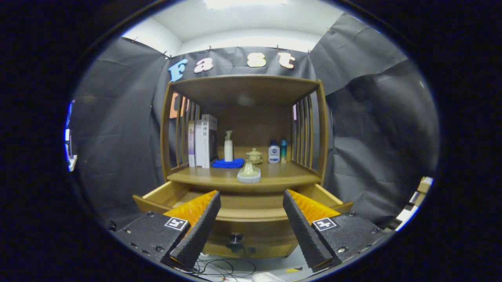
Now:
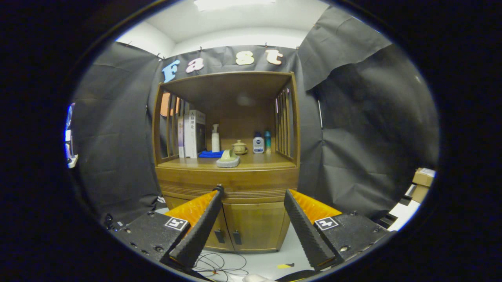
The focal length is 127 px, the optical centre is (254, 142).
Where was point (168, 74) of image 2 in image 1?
[174, 73]
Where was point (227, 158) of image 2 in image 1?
[250, 173]
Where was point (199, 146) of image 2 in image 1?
[212, 154]
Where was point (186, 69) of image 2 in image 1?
[195, 69]
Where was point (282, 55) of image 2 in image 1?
[295, 58]
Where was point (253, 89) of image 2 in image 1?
[273, 94]
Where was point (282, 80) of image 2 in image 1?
[306, 87]
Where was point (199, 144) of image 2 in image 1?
[211, 153]
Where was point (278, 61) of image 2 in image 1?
[291, 65]
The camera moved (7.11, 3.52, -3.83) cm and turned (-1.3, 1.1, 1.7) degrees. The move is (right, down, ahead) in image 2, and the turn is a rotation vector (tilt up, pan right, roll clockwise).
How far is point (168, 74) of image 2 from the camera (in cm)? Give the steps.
Match in image 1: (174, 73)
Lens distortion: too large to triangulate
Estimated depth ≈ 97.5 cm
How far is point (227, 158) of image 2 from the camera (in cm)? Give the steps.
Match in image 1: (250, 173)
Lens distortion: too large to triangulate
Estimated depth ≈ 41.4 cm
